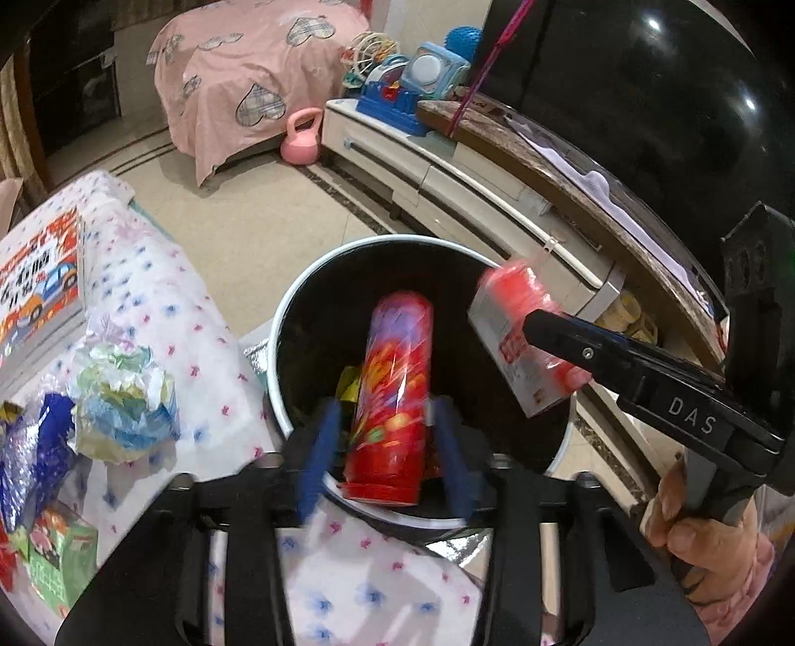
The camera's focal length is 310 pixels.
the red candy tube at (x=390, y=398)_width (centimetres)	2.5
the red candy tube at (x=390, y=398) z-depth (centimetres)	10.1
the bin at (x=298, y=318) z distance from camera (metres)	0.186
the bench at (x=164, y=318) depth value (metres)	0.181
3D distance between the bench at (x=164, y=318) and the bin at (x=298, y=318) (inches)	4.1
